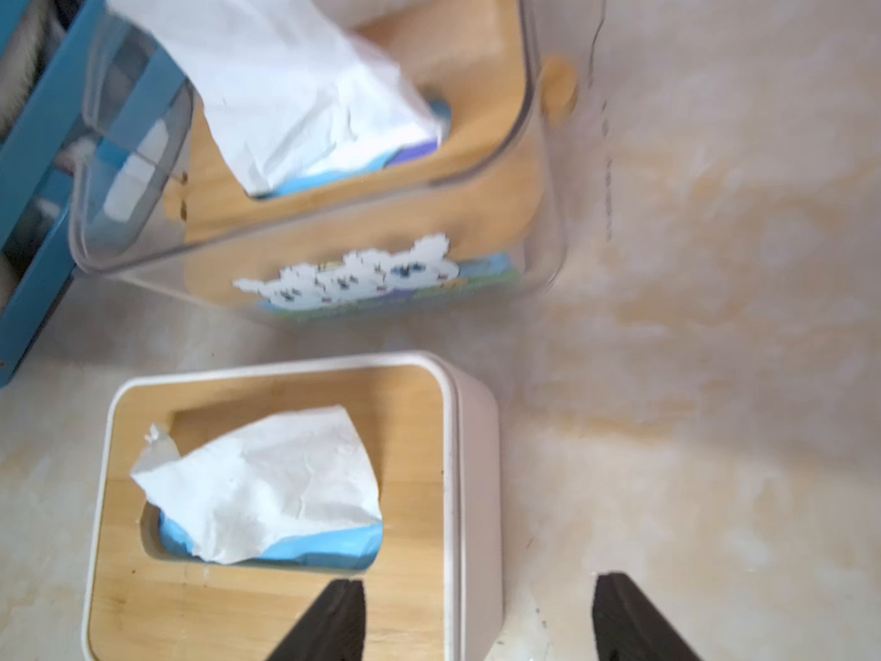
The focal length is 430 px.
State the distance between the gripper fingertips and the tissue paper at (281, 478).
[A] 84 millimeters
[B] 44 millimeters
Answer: [A]
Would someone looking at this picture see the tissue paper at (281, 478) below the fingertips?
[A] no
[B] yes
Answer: [A]
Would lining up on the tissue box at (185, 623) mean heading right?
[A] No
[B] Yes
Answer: [A]
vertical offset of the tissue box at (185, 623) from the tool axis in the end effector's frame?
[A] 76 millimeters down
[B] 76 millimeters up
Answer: [A]
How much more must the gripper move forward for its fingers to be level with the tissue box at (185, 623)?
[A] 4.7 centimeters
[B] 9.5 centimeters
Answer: [A]
